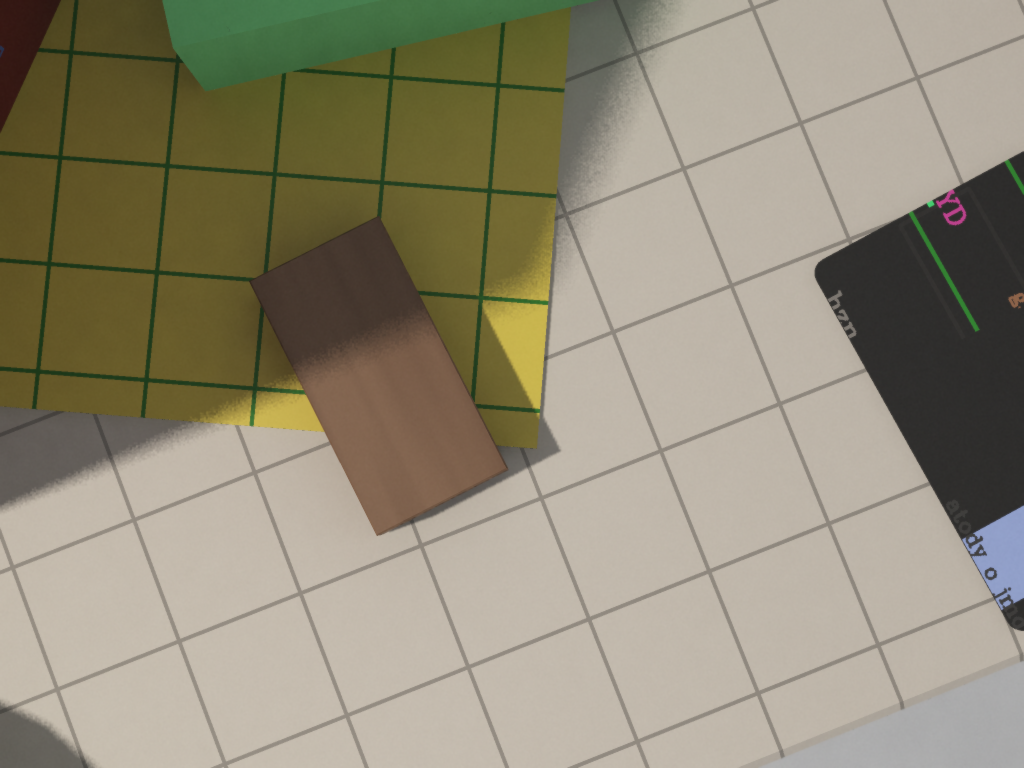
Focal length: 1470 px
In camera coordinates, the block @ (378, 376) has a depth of 28.8 centimetres.
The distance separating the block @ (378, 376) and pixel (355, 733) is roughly 7.3 centimetres.
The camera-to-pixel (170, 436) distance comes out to 30.3 centimetres.
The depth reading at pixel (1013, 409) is 30.2 centimetres.
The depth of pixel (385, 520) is 28.6 centimetres.
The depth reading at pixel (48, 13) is 30.4 centimetres.
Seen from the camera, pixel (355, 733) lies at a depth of 29.8 centimetres.
